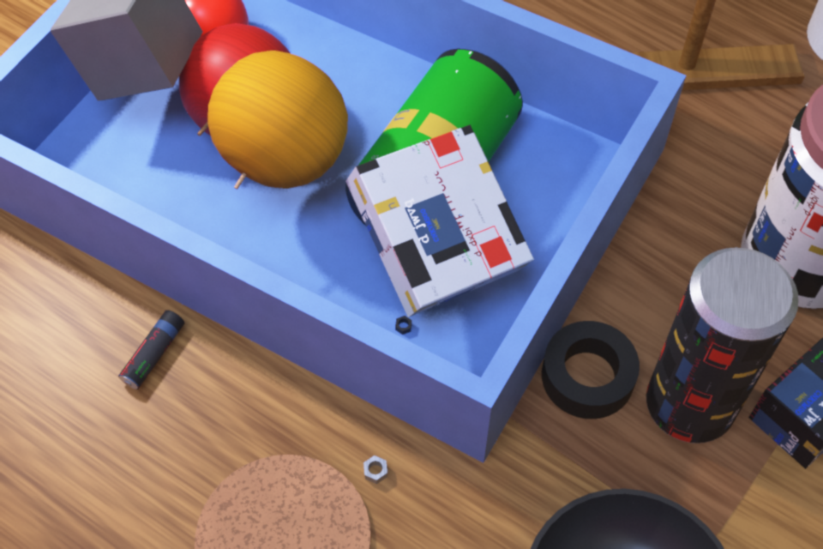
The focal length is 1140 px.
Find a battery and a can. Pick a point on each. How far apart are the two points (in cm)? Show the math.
Battery: pixel (151, 349), depth ~ 68.1 cm
Can: pixel (720, 343), depth ~ 56.1 cm
Gap in the image plane ~ 30.7 cm
Depth gap = 68.1 - 56.1 = 12.0 cm
Straight-line distance = sqrt(gap in the image plane**2 + depth gap**2) = sqrt(30.7**2 + 12.0**2) = 33.0 cm
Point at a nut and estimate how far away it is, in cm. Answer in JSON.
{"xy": [377, 462], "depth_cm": 65.3}
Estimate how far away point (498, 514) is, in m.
0.642
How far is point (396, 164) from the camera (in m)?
0.647
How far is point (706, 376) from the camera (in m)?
0.591
